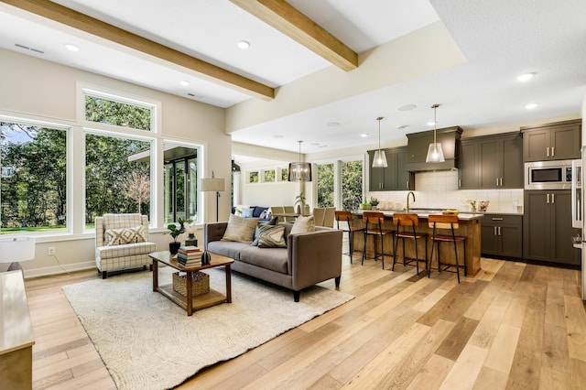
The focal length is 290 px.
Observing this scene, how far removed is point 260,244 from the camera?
12.7 feet

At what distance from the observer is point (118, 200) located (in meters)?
5.01

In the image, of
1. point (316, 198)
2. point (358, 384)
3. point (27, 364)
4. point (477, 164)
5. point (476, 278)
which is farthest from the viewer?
point (316, 198)

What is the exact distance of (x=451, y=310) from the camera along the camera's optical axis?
9.57 feet

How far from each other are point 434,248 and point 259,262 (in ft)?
9.47

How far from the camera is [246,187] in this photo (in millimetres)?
11086

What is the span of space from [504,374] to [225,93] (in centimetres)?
542

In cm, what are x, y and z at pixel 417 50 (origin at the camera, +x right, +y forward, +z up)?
(146, 335, 169)

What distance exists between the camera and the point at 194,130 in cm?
584

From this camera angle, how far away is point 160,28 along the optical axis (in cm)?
338

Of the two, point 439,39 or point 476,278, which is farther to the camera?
point 476,278

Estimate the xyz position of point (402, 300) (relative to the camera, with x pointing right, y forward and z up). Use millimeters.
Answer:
(1225, 3193, -1184)

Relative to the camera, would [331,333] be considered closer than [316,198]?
Yes

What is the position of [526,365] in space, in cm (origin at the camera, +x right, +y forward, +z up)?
(164, 200, -120)

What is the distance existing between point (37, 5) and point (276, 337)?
3.98m

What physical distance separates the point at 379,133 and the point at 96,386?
6.07 m

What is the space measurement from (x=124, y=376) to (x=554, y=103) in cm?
621

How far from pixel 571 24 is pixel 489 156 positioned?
352 cm

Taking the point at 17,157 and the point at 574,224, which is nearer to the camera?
the point at 574,224

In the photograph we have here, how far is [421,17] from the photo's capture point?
3068 mm

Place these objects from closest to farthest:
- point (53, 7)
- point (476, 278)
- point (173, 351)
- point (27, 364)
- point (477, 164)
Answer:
point (27, 364) → point (173, 351) → point (53, 7) → point (476, 278) → point (477, 164)

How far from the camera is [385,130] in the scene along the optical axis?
6.09m

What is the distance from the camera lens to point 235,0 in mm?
2494
